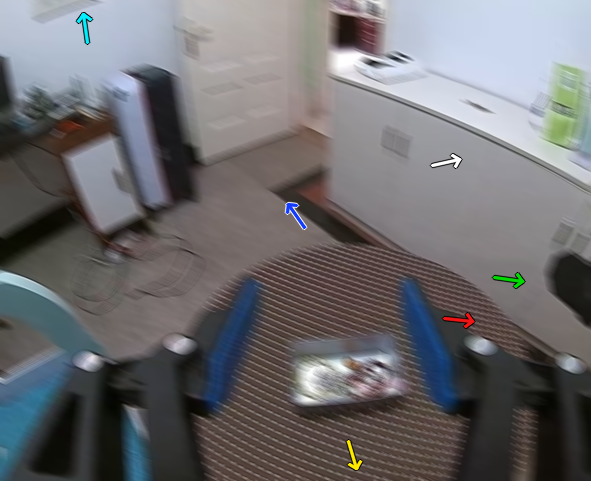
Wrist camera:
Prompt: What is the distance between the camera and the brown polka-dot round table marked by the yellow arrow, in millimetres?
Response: 343 mm

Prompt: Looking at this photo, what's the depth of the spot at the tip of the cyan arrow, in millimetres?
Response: 1180 mm

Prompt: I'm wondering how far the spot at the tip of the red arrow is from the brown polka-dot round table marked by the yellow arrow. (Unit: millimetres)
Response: 314 mm

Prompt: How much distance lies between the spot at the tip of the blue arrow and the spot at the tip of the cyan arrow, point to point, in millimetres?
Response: 1694 mm

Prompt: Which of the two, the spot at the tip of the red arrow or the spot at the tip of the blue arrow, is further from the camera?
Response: The spot at the tip of the blue arrow

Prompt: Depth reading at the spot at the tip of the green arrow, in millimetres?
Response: 1071 mm

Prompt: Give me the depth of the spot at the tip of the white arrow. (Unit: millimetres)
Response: 1070 mm

